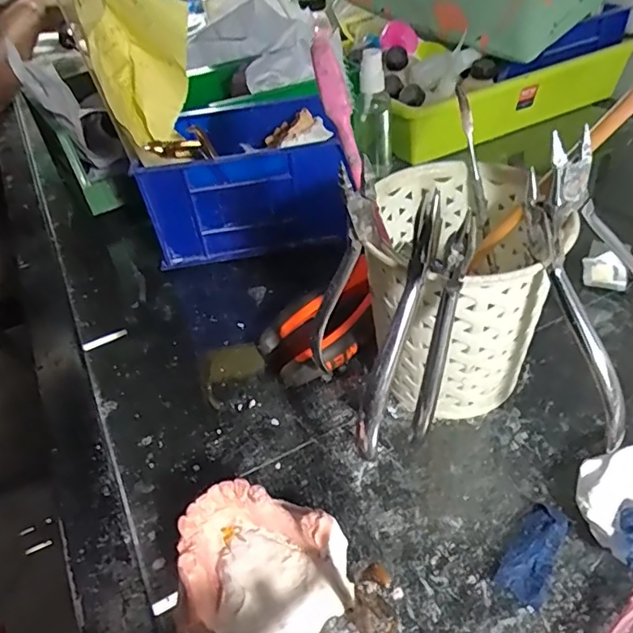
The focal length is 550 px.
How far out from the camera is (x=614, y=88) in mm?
587

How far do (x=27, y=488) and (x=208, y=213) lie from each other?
1066 mm

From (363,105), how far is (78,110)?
26.1 cm

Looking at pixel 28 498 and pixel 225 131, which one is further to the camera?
pixel 28 498

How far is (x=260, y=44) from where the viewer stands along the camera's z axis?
571 mm

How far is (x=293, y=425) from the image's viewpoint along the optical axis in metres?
0.317

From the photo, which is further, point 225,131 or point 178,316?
point 225,131

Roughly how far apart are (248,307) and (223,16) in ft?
1.060

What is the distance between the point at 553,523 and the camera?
255 mm

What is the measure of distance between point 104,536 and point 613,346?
312 millimetres

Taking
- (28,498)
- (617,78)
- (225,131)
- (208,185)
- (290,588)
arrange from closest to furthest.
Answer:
1. (290,588)
2. (208,185)
3. (225,131)
4. (617,78)
5. (28,498)

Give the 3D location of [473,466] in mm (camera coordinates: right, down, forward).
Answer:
(83, 79, 287)

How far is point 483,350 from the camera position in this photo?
0.880ft

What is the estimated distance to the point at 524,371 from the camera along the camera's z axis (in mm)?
324

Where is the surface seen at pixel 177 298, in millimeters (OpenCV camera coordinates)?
(-108, -14, 423)

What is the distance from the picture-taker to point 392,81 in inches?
19.76

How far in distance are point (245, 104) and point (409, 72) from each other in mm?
169

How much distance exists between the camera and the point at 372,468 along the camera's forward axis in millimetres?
291

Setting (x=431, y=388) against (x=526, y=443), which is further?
(x=526, y=443)

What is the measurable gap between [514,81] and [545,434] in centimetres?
35.7

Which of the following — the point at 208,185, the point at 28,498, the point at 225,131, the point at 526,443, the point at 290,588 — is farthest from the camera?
the point at 28,498

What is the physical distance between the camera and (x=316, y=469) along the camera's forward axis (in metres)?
0.295

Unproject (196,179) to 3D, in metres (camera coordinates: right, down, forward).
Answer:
(-0.086, -0.098, 0.391)
